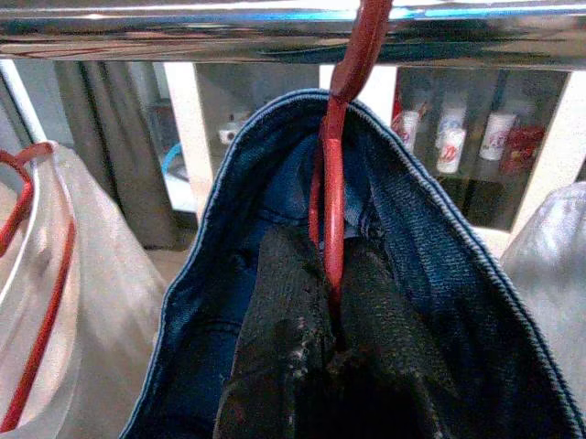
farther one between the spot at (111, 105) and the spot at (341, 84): the spot at (111, 105)
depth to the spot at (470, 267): 8.2 centimetres
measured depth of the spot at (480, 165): 73.4 centimetres
